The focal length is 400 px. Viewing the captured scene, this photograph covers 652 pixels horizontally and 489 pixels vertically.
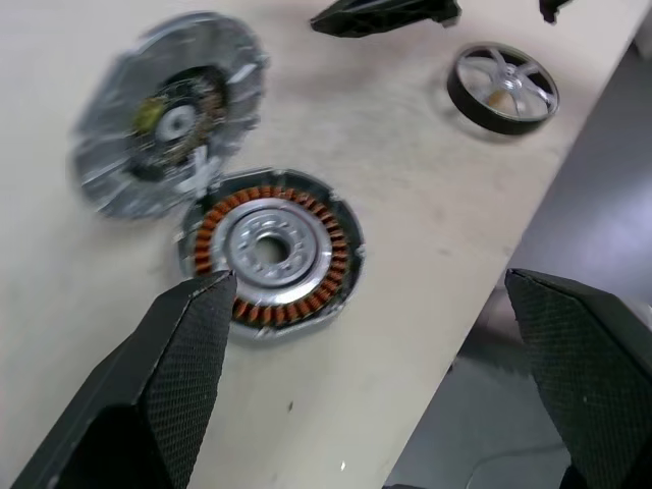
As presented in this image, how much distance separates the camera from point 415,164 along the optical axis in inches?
10.81

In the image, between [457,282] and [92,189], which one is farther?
[457,282]

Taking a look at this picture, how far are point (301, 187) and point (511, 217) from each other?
143 mm

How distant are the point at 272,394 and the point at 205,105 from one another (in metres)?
0.135

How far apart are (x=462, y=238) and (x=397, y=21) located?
139mm

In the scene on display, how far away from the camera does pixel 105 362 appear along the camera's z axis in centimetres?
6.3

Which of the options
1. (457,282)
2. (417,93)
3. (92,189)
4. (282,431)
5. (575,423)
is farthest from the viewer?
(417,93)

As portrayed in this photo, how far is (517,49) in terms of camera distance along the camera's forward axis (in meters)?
0.317

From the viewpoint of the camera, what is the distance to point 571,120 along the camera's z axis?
1.030ft

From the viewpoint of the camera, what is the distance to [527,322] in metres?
0.093

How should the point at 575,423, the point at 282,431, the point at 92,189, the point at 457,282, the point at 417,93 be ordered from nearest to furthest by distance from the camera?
the point at 575,423 → the point at 92,189 → the point at 282,431 → the point at 457,282 → the point at 417,93

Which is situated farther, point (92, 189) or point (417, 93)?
point (417, 93)

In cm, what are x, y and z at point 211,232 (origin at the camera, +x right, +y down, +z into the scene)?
(-5.6, -0.8, 19.8)

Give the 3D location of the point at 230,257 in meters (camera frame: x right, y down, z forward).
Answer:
(-0.046, 0.004, 0.195)

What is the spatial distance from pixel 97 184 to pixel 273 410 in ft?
0.407

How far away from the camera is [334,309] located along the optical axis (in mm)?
202

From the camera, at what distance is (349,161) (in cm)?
26.7

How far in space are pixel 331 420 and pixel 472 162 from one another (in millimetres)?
197

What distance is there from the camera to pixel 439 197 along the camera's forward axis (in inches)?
10.41

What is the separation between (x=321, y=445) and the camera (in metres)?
0.186

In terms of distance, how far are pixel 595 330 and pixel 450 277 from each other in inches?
6.71

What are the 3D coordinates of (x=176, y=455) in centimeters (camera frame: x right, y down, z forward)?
(-2.4, 3.4, 6.6)
